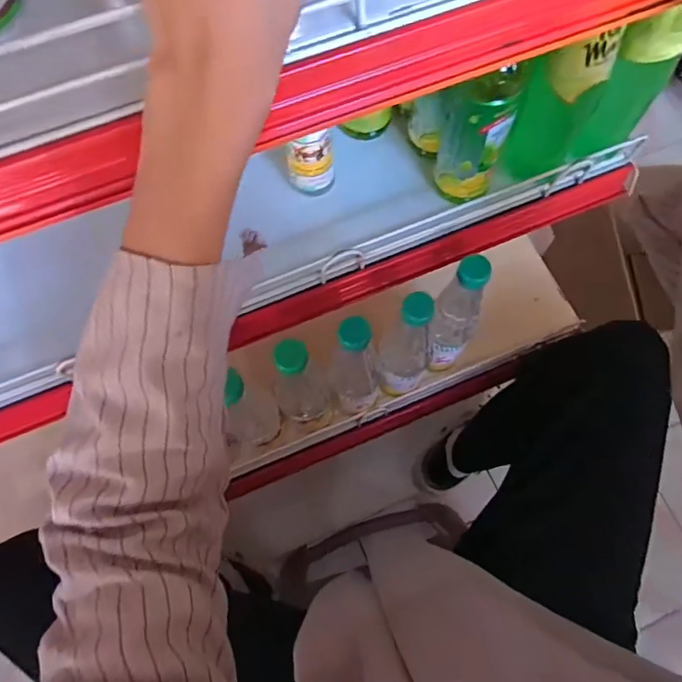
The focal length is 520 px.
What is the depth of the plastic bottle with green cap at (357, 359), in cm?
55.8
